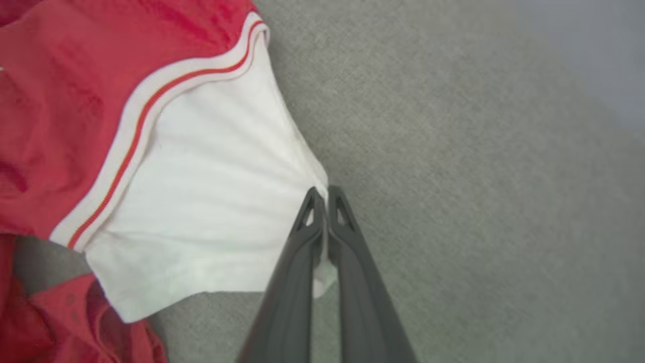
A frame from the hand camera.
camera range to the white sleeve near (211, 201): 0.128 m
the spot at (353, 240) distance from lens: 0.074 m
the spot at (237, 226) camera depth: 0.128 m
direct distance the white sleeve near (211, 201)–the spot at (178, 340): 0.078 m
